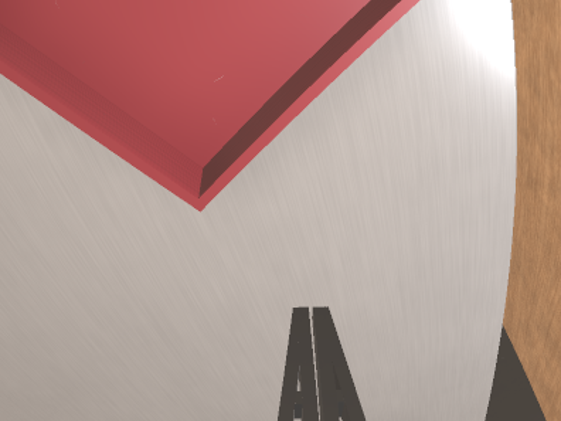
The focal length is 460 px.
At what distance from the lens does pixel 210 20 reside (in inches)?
7.86

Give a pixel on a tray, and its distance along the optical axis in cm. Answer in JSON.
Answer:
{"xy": [190, 7], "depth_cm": 19.5}

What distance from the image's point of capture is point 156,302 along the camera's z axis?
0.306 m

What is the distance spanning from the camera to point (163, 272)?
0.290 metres

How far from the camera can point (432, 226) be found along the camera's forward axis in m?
0.282

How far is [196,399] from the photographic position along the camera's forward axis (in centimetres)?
37.9

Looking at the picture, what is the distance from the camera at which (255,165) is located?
0.250 meters

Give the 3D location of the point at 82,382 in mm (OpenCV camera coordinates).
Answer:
(-173, 149, 360)

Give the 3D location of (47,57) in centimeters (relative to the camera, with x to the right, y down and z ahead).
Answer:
(-11.5, -7.7, 20.0)

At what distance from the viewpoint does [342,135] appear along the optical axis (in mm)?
242

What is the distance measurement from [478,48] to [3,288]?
1.127ft

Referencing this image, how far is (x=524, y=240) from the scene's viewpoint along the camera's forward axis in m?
1.079
